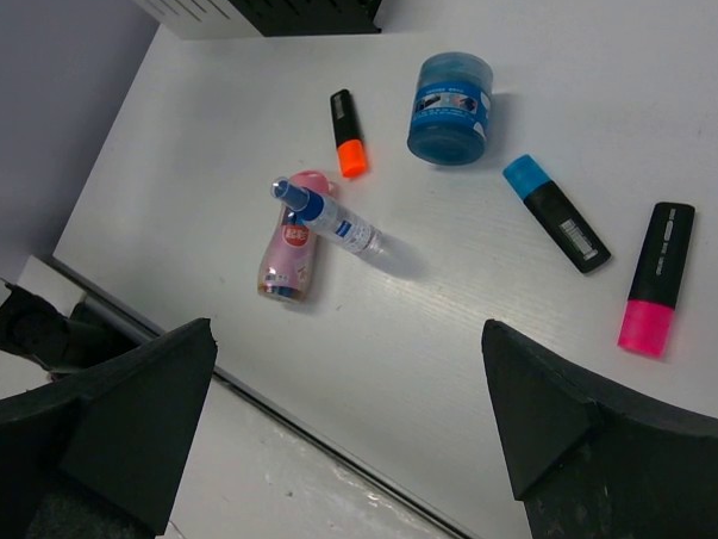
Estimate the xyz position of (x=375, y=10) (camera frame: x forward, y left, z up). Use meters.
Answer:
(0.514, -0.018, 0.287)

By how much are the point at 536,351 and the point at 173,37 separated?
0.807 m

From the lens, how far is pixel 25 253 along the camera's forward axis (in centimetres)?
75.0

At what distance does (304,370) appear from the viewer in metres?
0.440

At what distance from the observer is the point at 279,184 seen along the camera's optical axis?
0.337m

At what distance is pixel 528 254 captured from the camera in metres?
0.362

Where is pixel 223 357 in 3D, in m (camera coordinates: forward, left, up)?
(0.497, 0.144, -0.093)

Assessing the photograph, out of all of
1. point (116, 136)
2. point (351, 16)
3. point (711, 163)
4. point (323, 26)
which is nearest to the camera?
point (711, 163)

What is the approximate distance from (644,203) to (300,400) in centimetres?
32.6

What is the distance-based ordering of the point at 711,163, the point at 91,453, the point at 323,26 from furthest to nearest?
the point at 323,26, the point at 711,163, the point at 91,453

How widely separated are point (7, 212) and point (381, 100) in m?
0.616

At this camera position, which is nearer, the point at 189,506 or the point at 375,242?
the point at 375,242

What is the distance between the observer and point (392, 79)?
48.1 centimetres

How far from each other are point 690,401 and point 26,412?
0.340 meters

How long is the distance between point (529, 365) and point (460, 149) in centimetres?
30.9

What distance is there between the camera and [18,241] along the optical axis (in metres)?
0.737

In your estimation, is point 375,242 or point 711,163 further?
point 375,242

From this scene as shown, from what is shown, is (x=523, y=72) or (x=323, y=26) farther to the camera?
(x=323, y=26)

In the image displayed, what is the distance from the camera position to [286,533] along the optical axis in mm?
397

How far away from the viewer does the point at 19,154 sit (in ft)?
2.322

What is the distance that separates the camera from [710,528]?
0.054m

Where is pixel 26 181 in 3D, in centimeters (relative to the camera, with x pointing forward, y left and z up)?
(72.4, 51.6, 13.6)

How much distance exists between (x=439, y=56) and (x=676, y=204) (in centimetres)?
21.0
